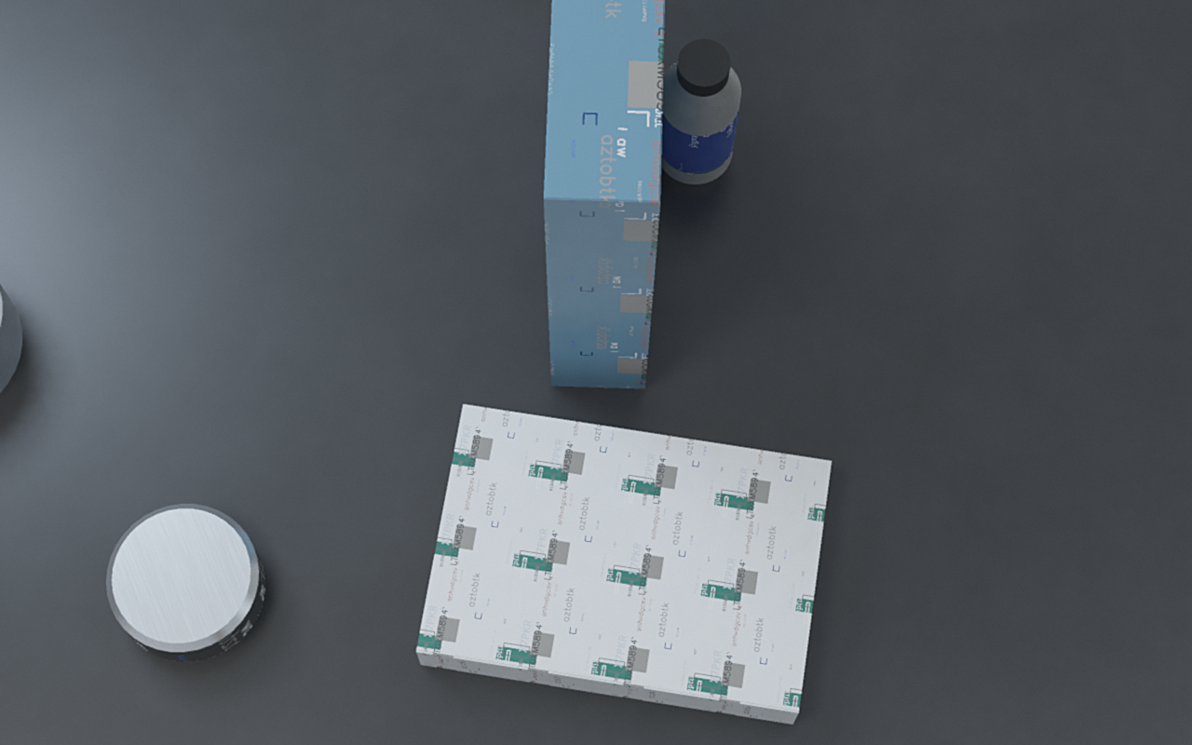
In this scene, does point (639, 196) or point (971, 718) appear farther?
point (971, 718)

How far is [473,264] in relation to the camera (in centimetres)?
132.5

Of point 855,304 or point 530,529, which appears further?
point 855,304

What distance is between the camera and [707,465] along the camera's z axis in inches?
49.09

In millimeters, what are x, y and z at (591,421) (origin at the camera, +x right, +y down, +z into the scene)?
(-2, 29, 1293)

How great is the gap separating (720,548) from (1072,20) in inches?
16.59

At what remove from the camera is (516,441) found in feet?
4.10

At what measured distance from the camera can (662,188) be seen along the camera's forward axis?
1.34 m

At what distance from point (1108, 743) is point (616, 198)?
1.456ft

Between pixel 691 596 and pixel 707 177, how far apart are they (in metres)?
0.27

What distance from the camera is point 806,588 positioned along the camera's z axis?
4.014 ft

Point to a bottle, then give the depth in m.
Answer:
(699, 113), 1.260 m

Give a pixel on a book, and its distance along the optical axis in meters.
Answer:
(626, 564), 1.227 meters

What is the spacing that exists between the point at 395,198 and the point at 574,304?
0.21 meters

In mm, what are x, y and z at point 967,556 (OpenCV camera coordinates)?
(214, 106, 1267)

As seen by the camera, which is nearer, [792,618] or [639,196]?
[639,196]

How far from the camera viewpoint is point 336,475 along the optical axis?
128.1cm

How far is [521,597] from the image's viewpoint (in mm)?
1221

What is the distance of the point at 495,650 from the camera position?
1211 millimetres
